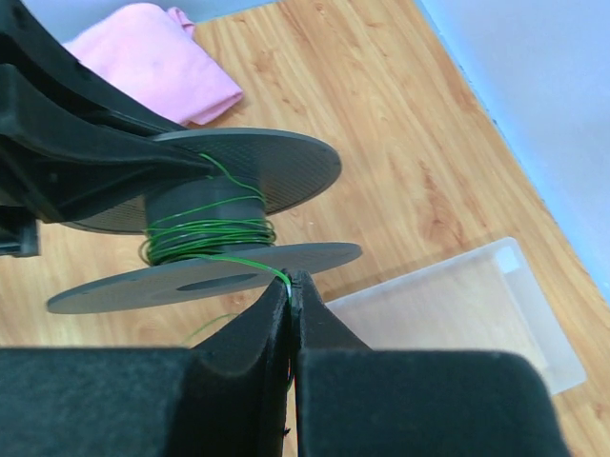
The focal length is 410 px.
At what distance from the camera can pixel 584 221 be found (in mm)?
516

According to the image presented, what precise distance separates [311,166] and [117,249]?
339mm

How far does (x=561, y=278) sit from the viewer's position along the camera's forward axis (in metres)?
0.522

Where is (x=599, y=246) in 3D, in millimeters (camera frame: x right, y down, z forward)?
(373, 22, 509)

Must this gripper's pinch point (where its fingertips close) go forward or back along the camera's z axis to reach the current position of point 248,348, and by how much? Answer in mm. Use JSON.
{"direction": "back", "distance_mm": 69}

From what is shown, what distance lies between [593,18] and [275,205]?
39.2 cm

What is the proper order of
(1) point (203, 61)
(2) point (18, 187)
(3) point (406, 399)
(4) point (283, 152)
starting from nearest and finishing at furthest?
(3) point (406, 399) < (2) point (18, 187) < (4) point (283, 152) < (1) point (203, 61)

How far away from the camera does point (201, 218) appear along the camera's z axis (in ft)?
0.801

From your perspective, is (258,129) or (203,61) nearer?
(258,129)

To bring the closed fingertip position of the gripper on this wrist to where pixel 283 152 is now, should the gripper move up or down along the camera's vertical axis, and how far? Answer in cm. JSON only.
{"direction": "up", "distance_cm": 6.3}

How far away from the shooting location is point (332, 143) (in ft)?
1.862

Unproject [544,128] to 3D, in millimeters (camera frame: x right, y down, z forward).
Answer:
(313, -131, 525)

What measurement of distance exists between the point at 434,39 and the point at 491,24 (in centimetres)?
10.4

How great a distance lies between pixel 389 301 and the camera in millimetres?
501

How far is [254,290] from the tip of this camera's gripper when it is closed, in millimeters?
357

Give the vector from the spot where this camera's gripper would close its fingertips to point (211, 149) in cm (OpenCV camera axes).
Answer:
(-4.6, -6.0, 6.8)

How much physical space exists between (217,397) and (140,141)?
16.3 centimetres

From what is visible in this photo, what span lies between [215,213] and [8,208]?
0.103 meters

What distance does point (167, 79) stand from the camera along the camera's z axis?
0.535 m

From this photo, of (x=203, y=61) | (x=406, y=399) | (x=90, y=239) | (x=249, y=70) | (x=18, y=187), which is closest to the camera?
(x=406, y=399)

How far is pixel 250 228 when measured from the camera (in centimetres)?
25.8

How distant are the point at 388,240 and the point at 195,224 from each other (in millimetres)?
333

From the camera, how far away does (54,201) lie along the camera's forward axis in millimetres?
178

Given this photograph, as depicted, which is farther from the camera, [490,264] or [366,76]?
[366,76]

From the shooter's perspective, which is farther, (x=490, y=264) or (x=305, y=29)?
(x=305, y=29)

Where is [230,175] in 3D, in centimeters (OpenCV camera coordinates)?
(-4.5, -3.2, 24.9)

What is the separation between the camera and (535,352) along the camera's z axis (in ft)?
1.601
